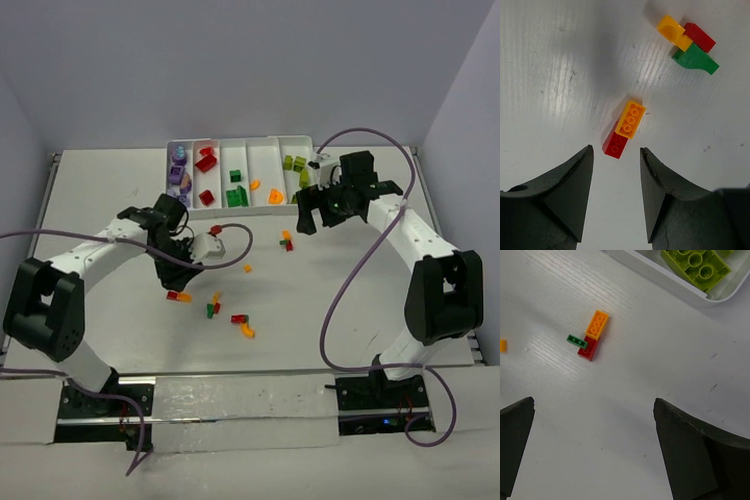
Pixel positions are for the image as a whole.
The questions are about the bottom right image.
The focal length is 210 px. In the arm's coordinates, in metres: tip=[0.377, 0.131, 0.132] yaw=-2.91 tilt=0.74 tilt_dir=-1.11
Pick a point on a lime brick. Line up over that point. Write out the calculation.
Lime brick: pixel (695, 263)
Where the gripper would land: (617, 376)
Error right in the image ≈ 0.081 m
Error up in the image ≈ 0.121 m
Image right, in the arm's axes = (cos(yaw), sin(yaw)) = (cos(-2.91), sin(-2.91)) = (-0.973, -0.230)
Image up, in the arm's axes = (-sin(yaw), cos(yaw)) = (0.230, -0.973)
Move = error right · image right + error up · image up = 0.081 · (-0.973, -0.230) + 0.121 · (0.230, -0.973) = (-0.051, -0.136) m
Target = tip + move = (0.377, 0.131) + (-0.051, -0.136) = (0.326, -0.005) m
Length of the move = √((-0.051)² + (-0.136)²) = 0.145 m
Lined up before the move (within 0.02 m)? 0.145 ≥ 0.02, so no
